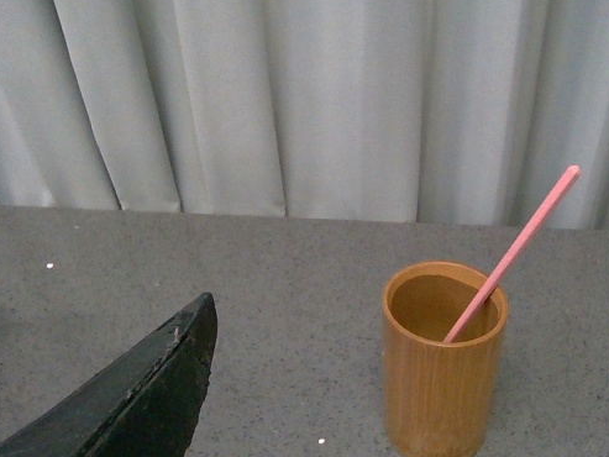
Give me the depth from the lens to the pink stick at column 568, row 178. 294mm.
